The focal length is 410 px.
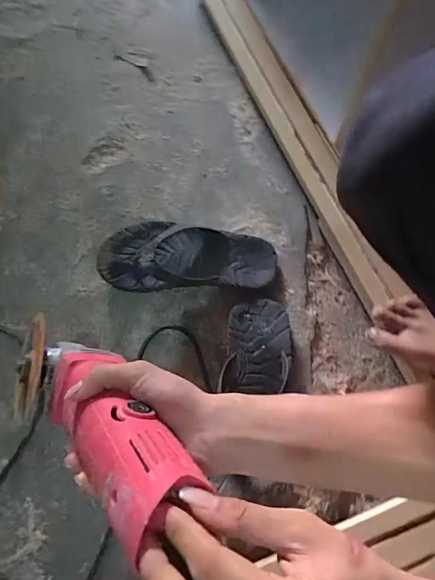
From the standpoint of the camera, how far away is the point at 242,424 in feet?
0.94

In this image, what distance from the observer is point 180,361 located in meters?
0.58

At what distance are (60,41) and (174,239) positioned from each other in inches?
18.96

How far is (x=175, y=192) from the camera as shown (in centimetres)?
67.4

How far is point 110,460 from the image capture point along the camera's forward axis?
0.821 feet

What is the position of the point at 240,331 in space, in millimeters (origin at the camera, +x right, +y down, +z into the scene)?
(33, 59, 577)

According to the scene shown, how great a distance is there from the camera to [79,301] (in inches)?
24.54

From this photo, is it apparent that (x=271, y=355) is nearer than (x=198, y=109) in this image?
Yes

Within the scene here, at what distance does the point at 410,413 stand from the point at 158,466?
0.18m

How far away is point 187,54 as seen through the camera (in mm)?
743

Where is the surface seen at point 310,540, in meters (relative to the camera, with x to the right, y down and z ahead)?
(0.048, 0.128, 0.209)

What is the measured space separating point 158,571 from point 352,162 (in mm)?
247

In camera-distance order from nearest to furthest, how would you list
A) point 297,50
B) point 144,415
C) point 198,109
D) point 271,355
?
point 144,415
point 271,355
point 297,50
point 198,109

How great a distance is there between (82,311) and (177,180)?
0.869 feet

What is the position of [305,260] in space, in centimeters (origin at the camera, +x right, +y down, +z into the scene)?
(13.7, -4.6, 63.1)

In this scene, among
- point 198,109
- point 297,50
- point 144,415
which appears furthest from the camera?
point 198,109

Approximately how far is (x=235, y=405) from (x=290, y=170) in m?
0.48

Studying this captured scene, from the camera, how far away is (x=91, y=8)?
791 mm

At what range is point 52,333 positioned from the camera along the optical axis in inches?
23.71

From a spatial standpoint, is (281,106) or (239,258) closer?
(239,258)

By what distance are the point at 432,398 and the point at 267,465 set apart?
0.13m

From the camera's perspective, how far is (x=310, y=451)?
0.924 feet

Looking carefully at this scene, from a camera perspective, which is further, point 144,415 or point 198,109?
point 198,109
